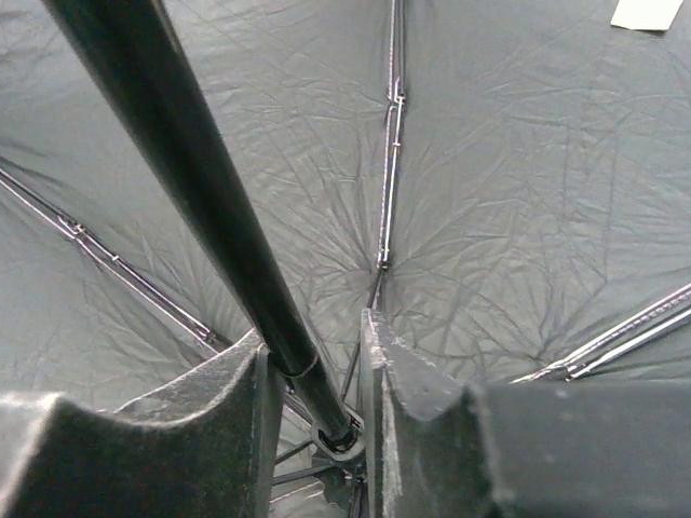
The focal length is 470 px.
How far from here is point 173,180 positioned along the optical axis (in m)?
0.061

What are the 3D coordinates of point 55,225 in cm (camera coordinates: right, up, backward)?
(-19.1, 2.2, -30.8)

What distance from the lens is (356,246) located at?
0.291m

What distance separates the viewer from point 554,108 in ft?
0.917

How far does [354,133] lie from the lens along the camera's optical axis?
0.314 m

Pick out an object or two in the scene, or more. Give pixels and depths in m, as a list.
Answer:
- black shaft [202,194]: 0.063 m

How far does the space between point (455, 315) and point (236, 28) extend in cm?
25.2

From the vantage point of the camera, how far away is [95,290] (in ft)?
0.963

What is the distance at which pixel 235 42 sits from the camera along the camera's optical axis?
13.15 inches

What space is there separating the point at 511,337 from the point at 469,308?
27mm

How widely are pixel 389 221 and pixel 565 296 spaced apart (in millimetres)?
109

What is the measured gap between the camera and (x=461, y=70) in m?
0.309

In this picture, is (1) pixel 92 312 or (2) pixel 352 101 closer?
(1) pixel 92 312

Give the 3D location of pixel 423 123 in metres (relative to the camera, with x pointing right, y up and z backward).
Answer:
(0.051, 0.089, -0.307)

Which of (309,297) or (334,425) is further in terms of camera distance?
(309,297)

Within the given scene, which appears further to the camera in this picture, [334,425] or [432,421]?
[334,425]

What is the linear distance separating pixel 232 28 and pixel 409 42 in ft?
0.416

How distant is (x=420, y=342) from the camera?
25.6cm
